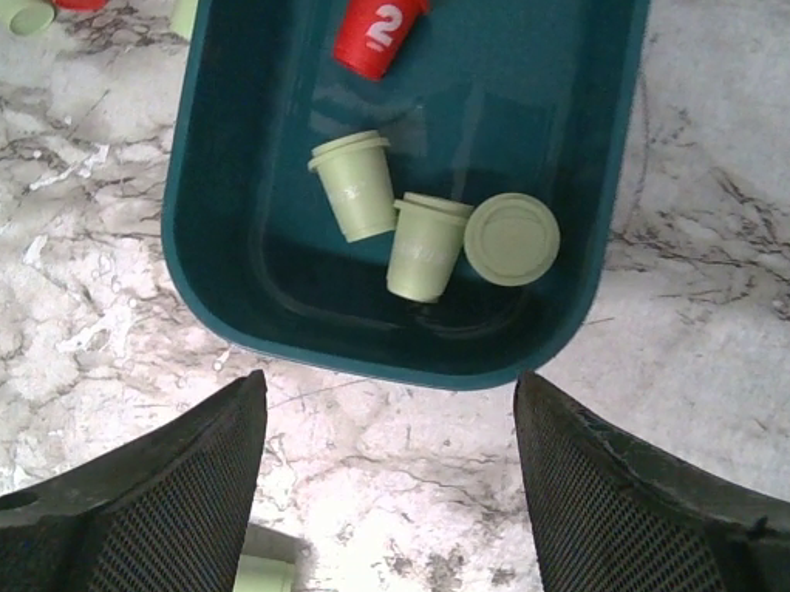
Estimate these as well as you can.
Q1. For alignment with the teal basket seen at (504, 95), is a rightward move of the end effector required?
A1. Yes.

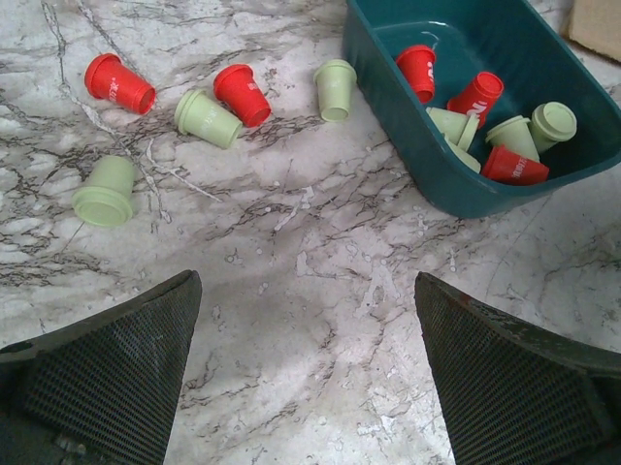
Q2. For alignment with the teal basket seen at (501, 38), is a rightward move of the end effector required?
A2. Yes.

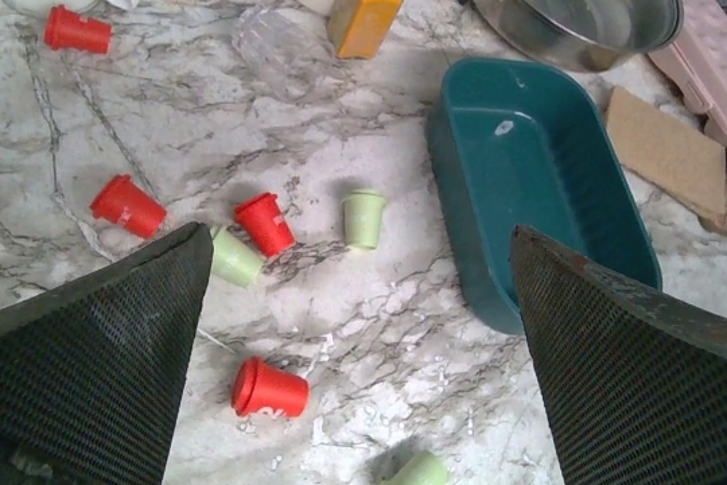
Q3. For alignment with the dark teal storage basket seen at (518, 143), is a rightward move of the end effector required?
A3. Yes.

